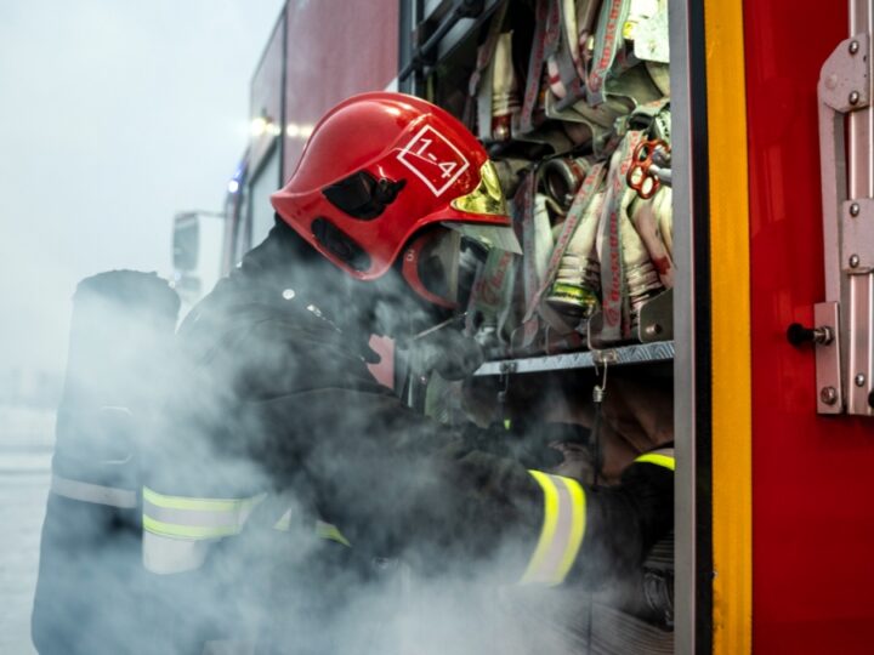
How far does the compartment shelf at <583, 358> lie from the point of view of this shot?
1.69 meters
How far is it from the firefighter's black jacket at <364, 439> over to the compartment shelf at <583, 358>?
0.44 meters
Estimate the camera's range to the red firefighter helmet at <390, 184>.
1.62 meters
